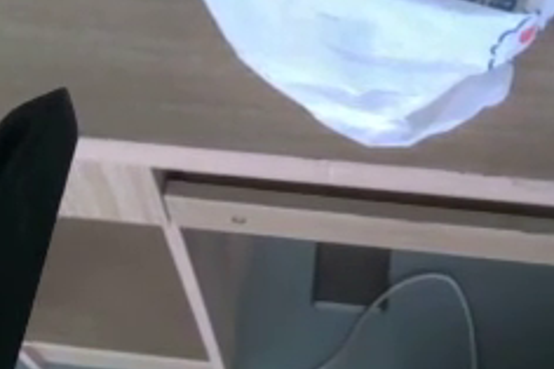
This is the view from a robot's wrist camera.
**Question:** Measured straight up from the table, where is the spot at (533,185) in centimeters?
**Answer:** 0.0

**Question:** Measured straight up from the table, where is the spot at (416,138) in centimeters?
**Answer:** 2.1

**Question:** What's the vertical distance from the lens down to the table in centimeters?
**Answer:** 40.7

